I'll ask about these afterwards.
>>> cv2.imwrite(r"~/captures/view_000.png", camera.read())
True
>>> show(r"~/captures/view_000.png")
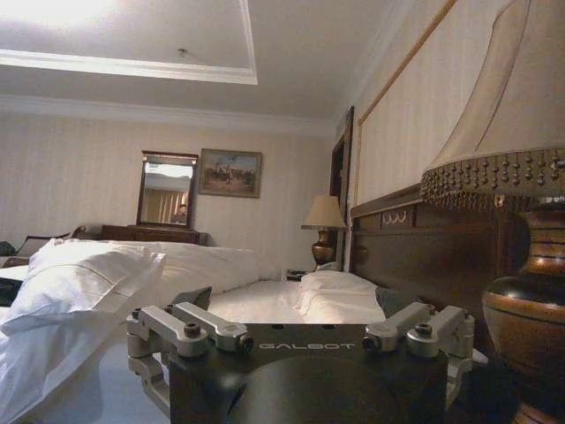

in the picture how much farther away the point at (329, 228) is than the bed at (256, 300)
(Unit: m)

Roughly 1.22 meters

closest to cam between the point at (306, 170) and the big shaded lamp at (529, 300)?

The big shaded lamp at (529, 300)

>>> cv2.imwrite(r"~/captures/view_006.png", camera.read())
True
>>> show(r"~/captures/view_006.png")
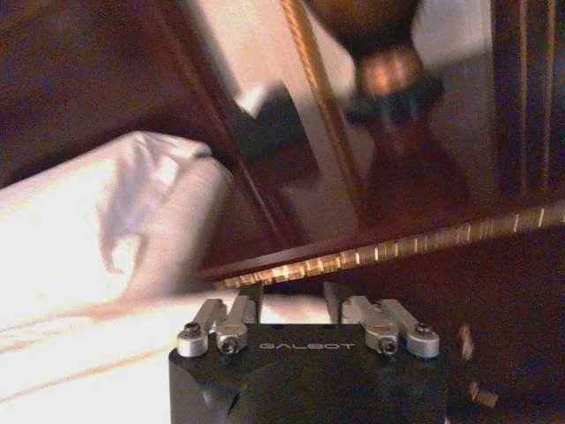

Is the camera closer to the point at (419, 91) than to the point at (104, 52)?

Yes

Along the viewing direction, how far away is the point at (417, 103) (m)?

Roughly 0.56 meters

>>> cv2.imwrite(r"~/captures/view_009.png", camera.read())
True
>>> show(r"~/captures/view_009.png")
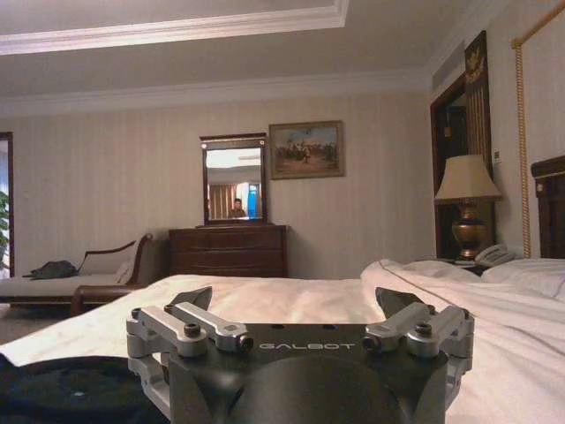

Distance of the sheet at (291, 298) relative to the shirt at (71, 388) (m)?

Roughly 0.83 meters

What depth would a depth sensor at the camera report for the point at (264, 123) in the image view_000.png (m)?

Roughly 4.34 meters

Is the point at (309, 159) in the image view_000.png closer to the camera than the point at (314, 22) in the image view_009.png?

No

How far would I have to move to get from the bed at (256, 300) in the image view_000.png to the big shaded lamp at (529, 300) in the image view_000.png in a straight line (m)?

Roughly 1.37 meters

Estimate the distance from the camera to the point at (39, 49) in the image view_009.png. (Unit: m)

Roughly 2.86 meters

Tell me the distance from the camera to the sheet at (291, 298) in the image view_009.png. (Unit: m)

Roughly 1.26 meters

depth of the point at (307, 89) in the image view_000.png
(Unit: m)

Roughly 3.51 meters

